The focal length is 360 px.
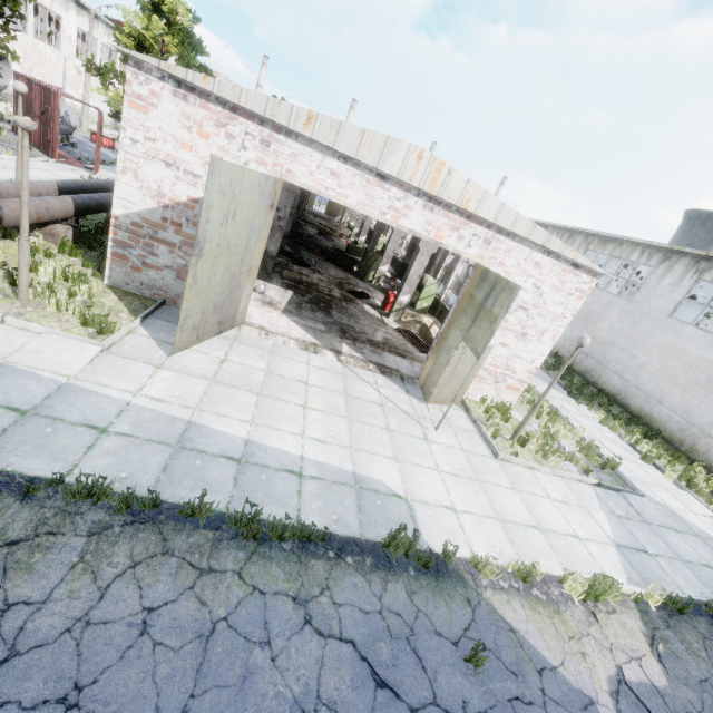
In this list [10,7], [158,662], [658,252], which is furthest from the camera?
[658,252]

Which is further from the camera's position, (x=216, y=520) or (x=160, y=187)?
(x=160, y=187)

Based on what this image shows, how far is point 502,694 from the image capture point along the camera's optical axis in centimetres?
414

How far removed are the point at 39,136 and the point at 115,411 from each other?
22365mm

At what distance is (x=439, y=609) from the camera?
15.7 ft

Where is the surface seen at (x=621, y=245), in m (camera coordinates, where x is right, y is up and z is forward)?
(16.02, 6.71, 21.58)

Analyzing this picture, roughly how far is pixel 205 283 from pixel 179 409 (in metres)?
2.64

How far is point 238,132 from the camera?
7.95 meters

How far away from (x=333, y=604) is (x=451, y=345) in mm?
6814

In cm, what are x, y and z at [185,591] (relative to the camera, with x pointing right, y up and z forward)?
(-185, -254, 386)

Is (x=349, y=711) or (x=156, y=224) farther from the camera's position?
(x=156, y=224)

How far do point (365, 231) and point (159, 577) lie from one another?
30.9 m

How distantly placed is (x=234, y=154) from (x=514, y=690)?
34.4ft

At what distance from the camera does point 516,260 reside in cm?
981

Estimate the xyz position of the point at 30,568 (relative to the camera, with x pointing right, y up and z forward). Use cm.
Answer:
(-322, -210, 352)

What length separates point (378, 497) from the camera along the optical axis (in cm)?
620

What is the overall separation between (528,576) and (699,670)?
9.72 feet

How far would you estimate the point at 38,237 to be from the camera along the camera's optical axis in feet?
32.7

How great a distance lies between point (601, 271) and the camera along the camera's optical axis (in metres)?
9.91

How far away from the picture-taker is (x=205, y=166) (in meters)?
8.18

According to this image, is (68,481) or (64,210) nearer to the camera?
(68,481)

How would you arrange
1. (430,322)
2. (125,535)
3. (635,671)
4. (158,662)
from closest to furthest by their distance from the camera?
(158,662) < (125,535) < (635,671) < (430,322)

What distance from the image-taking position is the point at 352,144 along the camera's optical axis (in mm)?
8031
